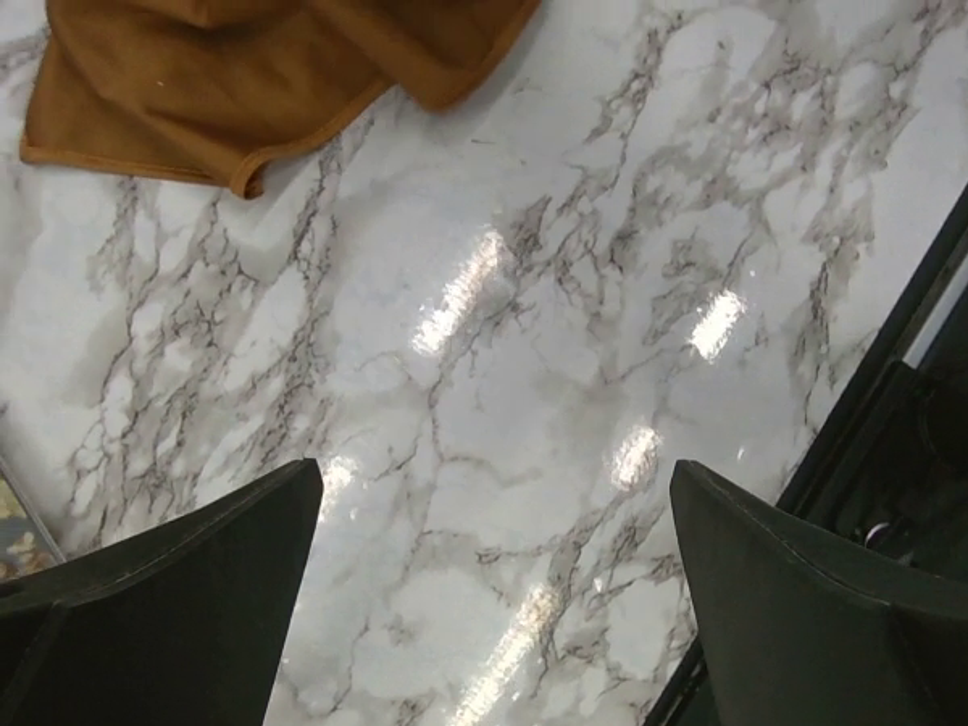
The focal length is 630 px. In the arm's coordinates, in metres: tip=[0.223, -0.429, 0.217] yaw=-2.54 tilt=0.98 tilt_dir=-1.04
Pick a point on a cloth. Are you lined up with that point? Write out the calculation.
Cloth: at (173, 89)
Going straight down, the gripper lands at: (470, 466)
Offset right in the picture ≈ -0.152 m
Offset up in the picture ≈ 0.189 m
Picture right, in the arm's axes = (cos(yaw), sin(yaw)) = (cos(-2.54), sin(-2.54)) = (-0.824, -0.566)
Picture up, in the arm's axes = (-sin(yaw), cos(yaw)) = (0.566, -0.824)
Move = offset right × picture right + offset up × picture up = -0.152 × (-0.824, -0.566) + 0.189 × (0.566, -0.824) = (0.232, -0.070) m
New position = tip + move = (0.223, -0.429) + (0.232, -0.070) = (0.455, -0.499) m
Distance to move = √(0.232² + (-0.070)²) = 0.242 m
Lined up (within 0.02 m)? 0.242 ≥ 0.02, so no
